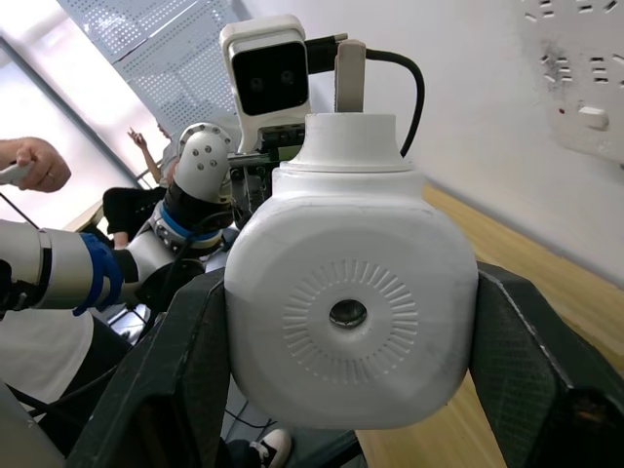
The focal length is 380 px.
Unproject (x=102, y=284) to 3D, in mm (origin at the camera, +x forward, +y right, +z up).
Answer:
(325, -181, -45)

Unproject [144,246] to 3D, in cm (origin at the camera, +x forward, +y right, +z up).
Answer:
(35.1, -15.5, -1.3)

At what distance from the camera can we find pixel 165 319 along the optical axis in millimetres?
72

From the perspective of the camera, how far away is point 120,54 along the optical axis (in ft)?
4.416

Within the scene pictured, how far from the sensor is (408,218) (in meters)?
0.080

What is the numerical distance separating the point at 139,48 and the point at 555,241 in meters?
1.457

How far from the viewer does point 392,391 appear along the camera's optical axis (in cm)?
8.7

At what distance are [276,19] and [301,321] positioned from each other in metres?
0.183

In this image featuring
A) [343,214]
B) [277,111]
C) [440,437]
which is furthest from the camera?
[440,437]

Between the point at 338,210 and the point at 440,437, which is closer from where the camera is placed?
the point at 338,210

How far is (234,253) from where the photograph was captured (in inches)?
3.29

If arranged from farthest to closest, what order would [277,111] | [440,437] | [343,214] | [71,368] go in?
[71,368], [440,437], [277,111], [343,214]

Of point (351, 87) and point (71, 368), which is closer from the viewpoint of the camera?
point (351, 87)

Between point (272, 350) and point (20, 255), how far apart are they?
28.6 centimetres

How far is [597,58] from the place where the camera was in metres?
0.204

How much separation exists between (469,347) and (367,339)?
25 millimetres

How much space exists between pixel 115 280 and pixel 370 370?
307 millimetres

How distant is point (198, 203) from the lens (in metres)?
0.323

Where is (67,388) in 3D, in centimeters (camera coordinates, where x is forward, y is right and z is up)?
(72.2, -47.1, -30.1)

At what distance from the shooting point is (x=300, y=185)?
3.39 inches

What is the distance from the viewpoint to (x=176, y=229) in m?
0.339

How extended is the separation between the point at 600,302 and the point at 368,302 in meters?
0.376

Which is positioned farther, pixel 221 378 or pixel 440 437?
pixel 440 437
